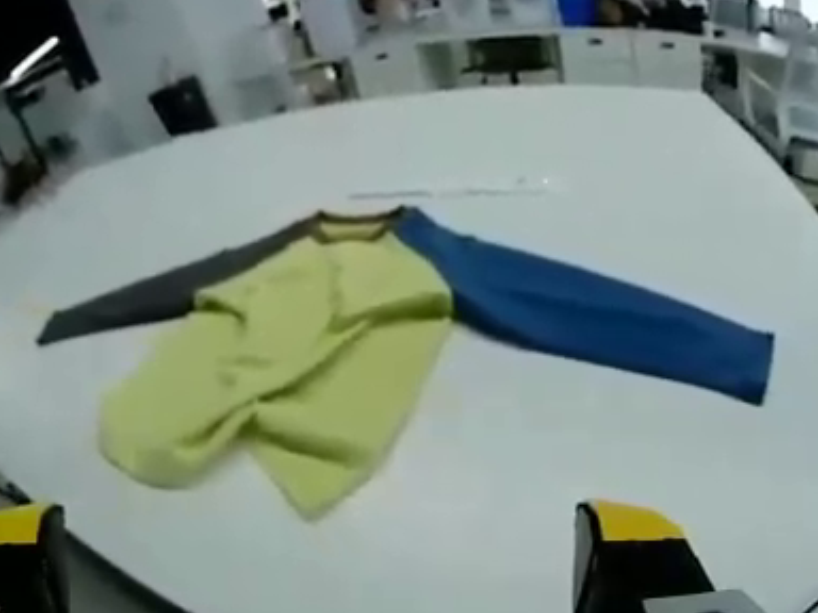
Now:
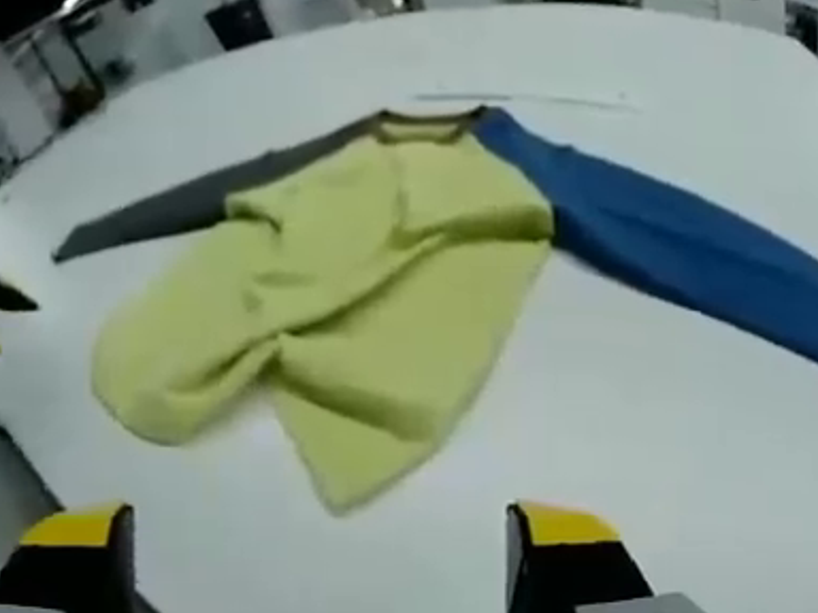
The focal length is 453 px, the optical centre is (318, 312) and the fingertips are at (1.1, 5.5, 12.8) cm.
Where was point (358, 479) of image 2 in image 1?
[321, 498]
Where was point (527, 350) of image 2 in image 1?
[437, 400]
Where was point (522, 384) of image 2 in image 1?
[432, 423]
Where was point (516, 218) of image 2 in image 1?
[424, 302]
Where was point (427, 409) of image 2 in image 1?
[366, 446]
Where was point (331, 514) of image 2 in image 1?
[304, 523]
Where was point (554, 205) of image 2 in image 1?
[454, 290]
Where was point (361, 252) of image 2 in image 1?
[308, 337]
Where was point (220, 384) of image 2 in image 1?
[211, 441]
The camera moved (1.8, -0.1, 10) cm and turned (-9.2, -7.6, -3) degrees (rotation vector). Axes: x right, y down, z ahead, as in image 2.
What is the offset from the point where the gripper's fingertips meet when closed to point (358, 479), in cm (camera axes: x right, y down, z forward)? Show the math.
Same point in image 1: (321, 498)
Lens distortion: too large to triangulate
Depth by eye ~ 21.2 cm
Right of the camera ~ 2.0 cm
Down from the camera ~ 8.3 cm
From the fingertips = (right, down, depth) - fingertips = (2.0, 8.3, 21.2) - (1.1, 5.5, 12.8) = (0.9, 2.8, 8.4) cm
If I closed now, would that point be between the fingertips? no
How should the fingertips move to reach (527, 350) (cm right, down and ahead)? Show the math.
Same point in image 1: (437, 400)
Lens distortion: too large to triangulate
Depth by eye ~ 22.9 cm
Right of the camera ~ 11.5 cm
Down from the camera ~ 2.1 cm
From the fingertips = (right, down, depth) - fingertips = (11.5, 2.1, 22.9) - (1.1, 5.5, 12.8) = (10.4, -3.4, 10.1) cm
If I closed now, would that point be between the fingertips? no
